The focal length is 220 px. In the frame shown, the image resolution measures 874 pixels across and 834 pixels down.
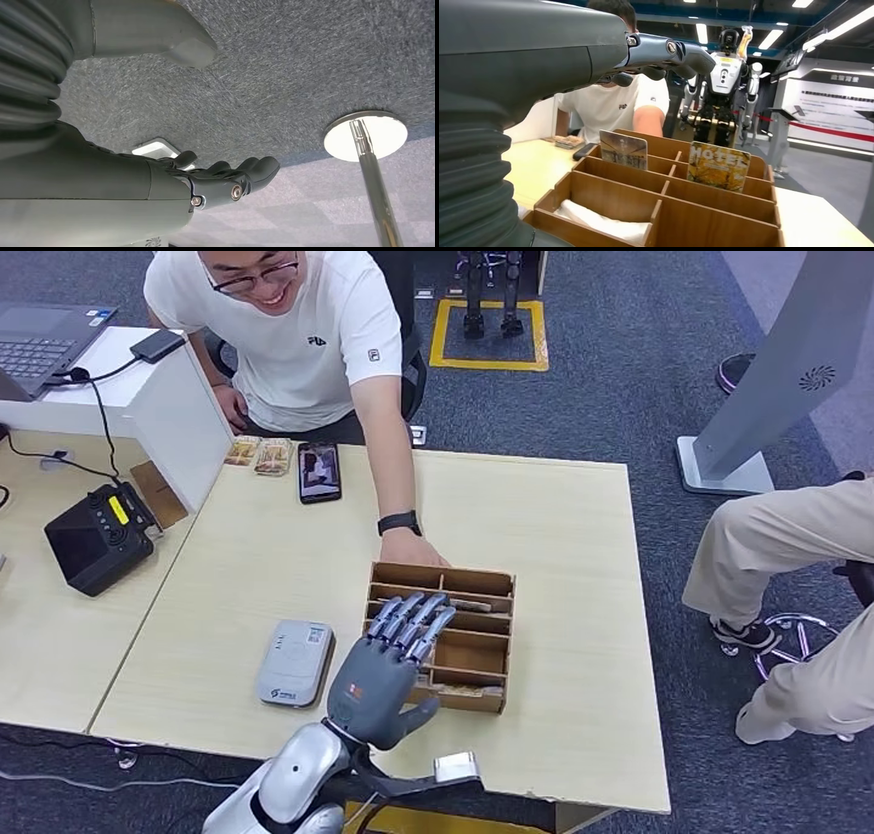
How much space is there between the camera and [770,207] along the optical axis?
0.668ft

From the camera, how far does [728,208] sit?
0.215m

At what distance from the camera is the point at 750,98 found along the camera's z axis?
2.022 metres
